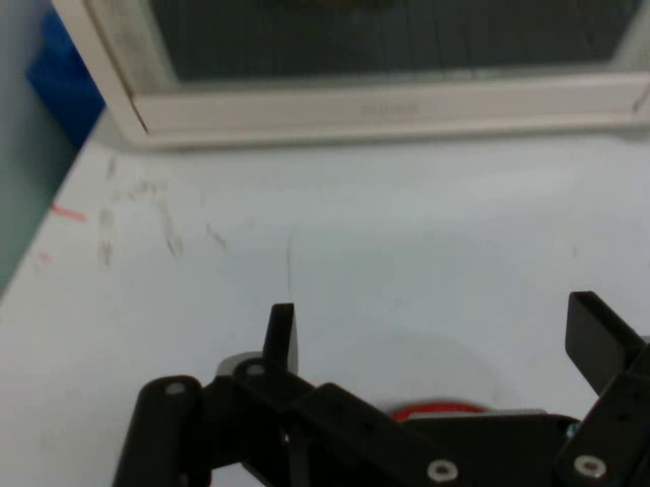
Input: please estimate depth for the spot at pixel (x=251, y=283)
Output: About 19.5 inches.
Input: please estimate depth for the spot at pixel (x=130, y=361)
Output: About 18.3 inches.
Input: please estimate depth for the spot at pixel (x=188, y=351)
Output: About 18.4 inches.
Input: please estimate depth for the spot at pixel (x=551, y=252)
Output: About 19.7 inches.
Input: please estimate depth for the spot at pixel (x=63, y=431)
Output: About 17.3 inches.
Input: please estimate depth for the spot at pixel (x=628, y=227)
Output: About 20.0 inches.
